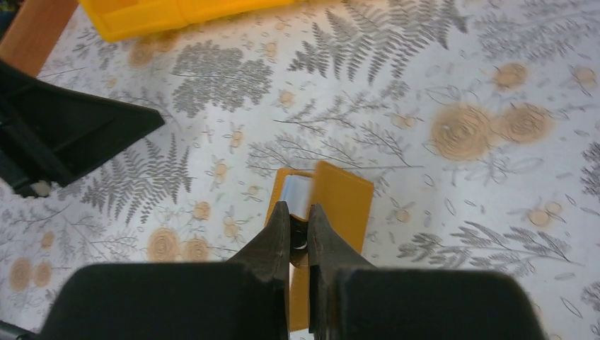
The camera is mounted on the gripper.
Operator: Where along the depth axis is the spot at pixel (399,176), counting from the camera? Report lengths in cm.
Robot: 24
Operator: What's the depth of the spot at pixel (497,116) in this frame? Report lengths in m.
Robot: 0.23
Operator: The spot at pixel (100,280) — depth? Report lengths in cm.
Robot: 3
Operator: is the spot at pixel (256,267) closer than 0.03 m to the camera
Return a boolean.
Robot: false
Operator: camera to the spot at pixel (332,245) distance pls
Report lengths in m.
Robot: 0.09
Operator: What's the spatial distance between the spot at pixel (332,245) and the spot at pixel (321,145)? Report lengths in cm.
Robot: 18
